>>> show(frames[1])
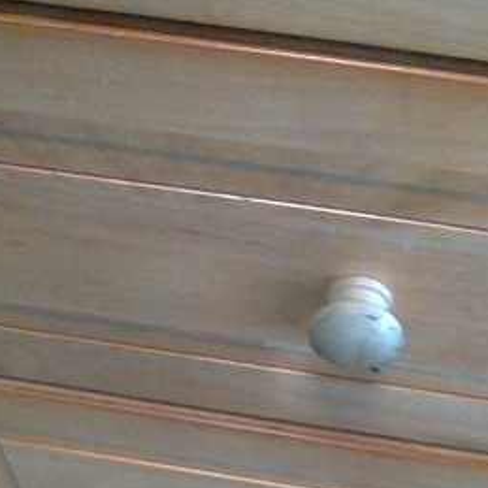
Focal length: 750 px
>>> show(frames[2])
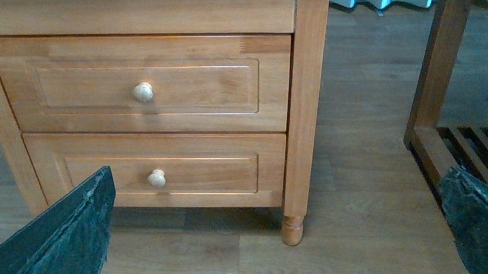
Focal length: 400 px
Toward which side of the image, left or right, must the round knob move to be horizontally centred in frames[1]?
Left

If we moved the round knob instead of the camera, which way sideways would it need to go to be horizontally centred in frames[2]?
Right

